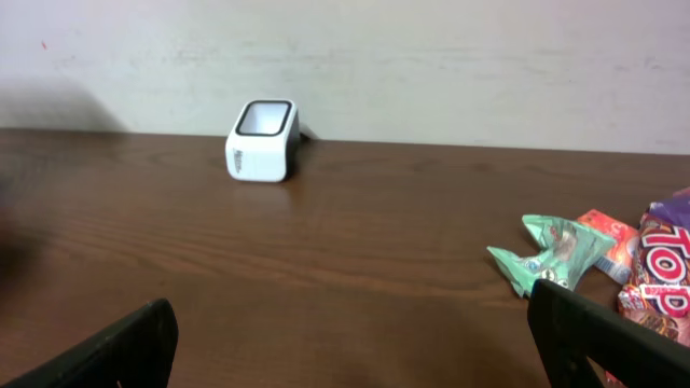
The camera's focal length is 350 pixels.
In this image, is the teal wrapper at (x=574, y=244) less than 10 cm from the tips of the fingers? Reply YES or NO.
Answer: NO.
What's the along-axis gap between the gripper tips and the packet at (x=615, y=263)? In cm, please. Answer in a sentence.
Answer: The remaining forward travel before the fingers are even with the packet at (x=615, y=263) is 19.2 cm.
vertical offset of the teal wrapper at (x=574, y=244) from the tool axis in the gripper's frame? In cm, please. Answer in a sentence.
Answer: For the arm to point straight at the teal wrapper at (x=574, y=244), its up/down shift in the end effector's frame is 9.8 cm down.
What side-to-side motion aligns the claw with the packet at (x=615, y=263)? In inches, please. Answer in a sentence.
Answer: Lining my fingers up with the packet at (x=615, y=263) takes a sideways move of 9.8 in right.
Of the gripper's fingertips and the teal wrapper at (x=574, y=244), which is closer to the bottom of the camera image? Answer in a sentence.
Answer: The gripper's fingertips are closer to the bottom edge than the teal wrapper at (x=574, y=244).
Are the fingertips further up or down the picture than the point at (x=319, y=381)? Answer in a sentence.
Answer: The fingertips are further up in the picture.
